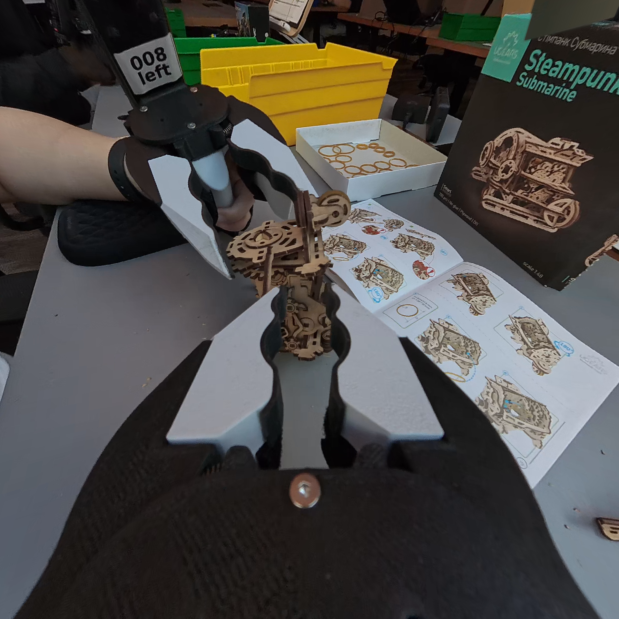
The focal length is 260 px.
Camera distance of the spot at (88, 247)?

It's about 10.0 inches away.

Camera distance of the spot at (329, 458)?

It's about 6.4 inches away.

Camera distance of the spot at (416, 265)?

It's about 10.4 inches away.

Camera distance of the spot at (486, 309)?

It's about 9.2 inches away.

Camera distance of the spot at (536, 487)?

It's about 6.2 inches away.

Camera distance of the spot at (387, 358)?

It's about 3.4 inches away.

